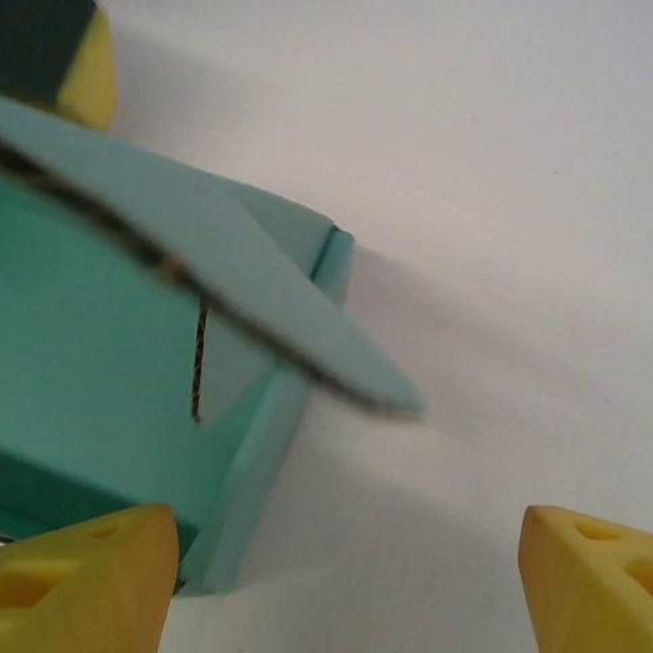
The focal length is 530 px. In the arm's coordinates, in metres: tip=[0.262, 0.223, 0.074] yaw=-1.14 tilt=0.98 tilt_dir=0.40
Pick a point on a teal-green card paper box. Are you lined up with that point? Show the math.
Teal-green card paper box: pixel (61, 363)
Going straight down, the gripper lands at: (345, 567)
Gap right in the picture ≈ -0.090 m
Gap up in the picture ≈ 0.058 m
Picture right, in the arm's axes = (cos(yaw), sin(yaw)) = (cos(-1.14), sin(-1.14)) = (0.418, -0.909)
Picture up, in the arm's axes = (-sin(yaw), cos(yaw)) = (0.909, 0.418)
Move = gap right × picture right + gap up × picture up = -0.090 × (0.418, -0.909) + 0.058 × (0.909, 0.418) = (0.015, 0.106) m
Goal = tip + move = (0.262, 0.223) + (0.015, 0.106) = (0.277, 0.329) m
Distance to move = √(0.015² + 0.106²) = 0.107 m
Lined up (within 0.02 m)? 0.107 ≥ 0.02, so no
